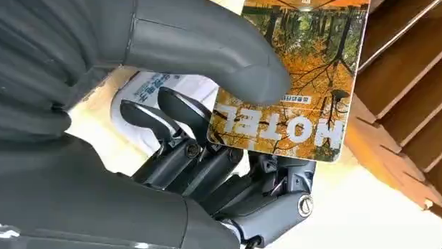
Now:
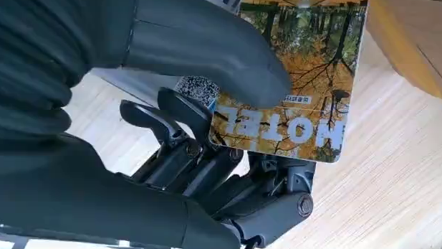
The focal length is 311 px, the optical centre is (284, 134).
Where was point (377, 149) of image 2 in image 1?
[362, 209]
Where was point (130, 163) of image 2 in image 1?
hidden
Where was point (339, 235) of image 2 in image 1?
out of view
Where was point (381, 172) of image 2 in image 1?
[364, 227]
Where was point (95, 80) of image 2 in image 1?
hidden
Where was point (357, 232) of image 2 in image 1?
out of view
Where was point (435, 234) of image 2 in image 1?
out of view
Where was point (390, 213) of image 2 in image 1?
out of view
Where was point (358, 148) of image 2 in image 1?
[349, 209]
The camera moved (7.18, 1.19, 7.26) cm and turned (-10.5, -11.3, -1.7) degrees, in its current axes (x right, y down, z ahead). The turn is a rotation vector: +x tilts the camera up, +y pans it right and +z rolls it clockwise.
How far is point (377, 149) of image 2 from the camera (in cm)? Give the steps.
In image 1: (362, 209)
Lens distortion: small
Without the rotation = (362, 209) rotated by (10.5, 11.3, 1.7) degrees = (427, 157)
Shift in x = 427 - 377 = 50 px
Pixels from centre = 427 - 284 = 143 px
Depth = (focal length * move right - pixels from centre * move ahead) / shift = (311 * 7.18 - 143 * 7.26) / 50 = (2232.98 - 1038.18) / 50 = 1194.8 / 50 = 23.9 cm
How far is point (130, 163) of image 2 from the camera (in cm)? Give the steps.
In image 1: hidden, so can't triangulate
Depth: about 18.9 cm
